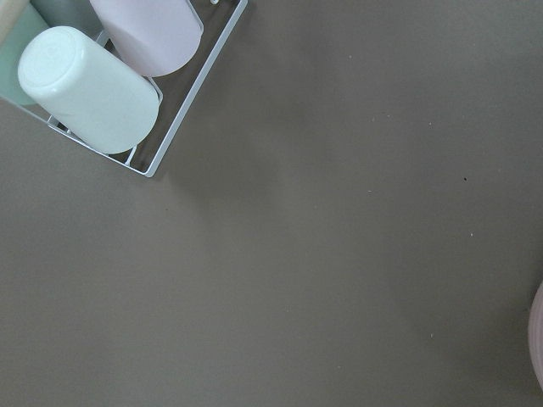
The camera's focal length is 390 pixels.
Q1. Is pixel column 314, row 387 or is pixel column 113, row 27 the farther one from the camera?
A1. Pixel column 314, row 387.

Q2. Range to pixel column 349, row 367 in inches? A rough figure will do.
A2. About 14 inches.

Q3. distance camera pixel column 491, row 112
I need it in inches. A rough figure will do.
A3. About 15 inches.

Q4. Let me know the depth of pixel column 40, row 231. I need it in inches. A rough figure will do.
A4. About 17 inches.

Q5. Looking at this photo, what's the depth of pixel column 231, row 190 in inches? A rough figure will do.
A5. About 16 inches.

